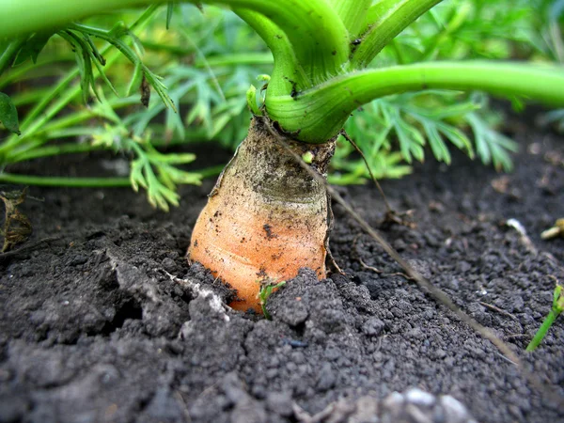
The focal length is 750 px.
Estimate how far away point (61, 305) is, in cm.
19.4
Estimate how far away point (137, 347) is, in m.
0.180
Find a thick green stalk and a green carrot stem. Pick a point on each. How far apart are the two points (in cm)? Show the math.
Thick green stalk: at (279, 54), depth ≈ 19.8 cm
Green carrot stem: at (542, 330), depth ≈ 19.3 cm
Difference in the image plane ≈ 9.9 cm
Depth difference = 19.8 - 19.3 = 0.5 cm
Straight-line distance = √(difference in the image plane² + depth difference²) = √(9.9² + 0.5²) = 9.9 cm
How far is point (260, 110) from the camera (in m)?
0.207
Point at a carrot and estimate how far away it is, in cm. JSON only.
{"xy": [265, 216], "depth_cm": 21.2}
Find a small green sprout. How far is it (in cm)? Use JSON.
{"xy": [267, 293], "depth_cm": 20.7}
